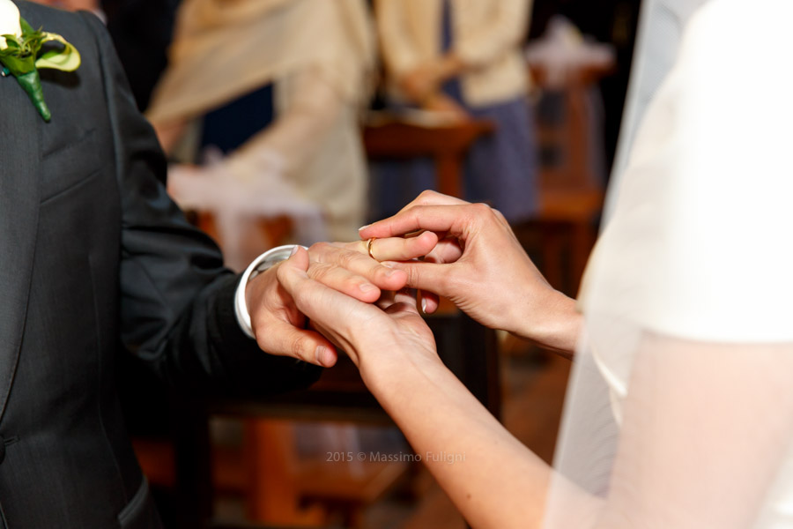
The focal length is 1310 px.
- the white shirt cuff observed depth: 44.8 inches
